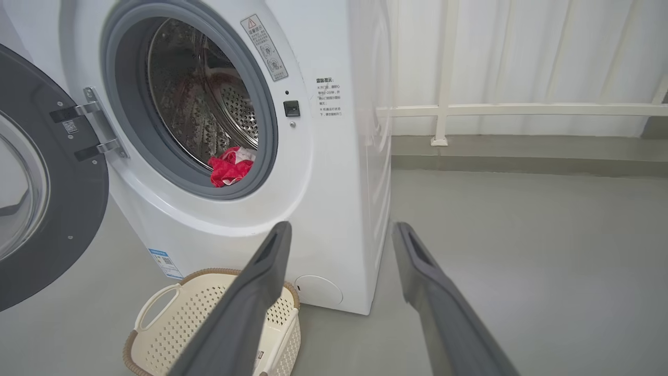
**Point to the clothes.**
(x=230, y=166)

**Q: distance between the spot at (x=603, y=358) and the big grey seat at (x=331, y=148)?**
This photo doesn't show any big grey seat.

